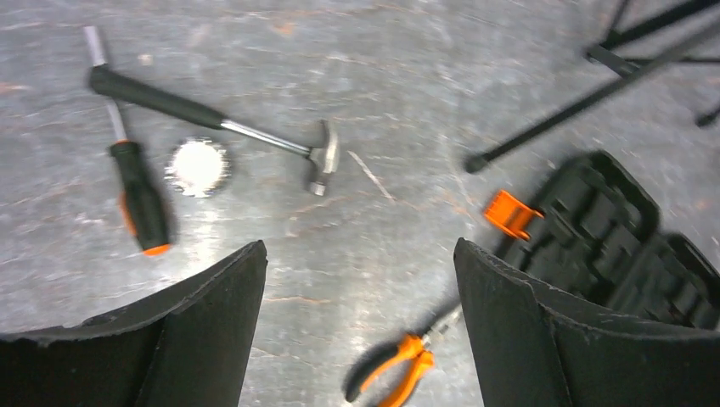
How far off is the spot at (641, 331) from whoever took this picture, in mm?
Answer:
Maybe 61 mm.
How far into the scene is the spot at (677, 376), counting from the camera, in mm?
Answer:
48 mm.
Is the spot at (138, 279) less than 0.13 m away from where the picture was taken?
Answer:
no
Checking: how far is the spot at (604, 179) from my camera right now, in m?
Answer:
Roughly 0.440 m.
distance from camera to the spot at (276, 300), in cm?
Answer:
The spot at (276, 300) sits about 35.3 cm away.
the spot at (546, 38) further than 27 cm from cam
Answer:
yes
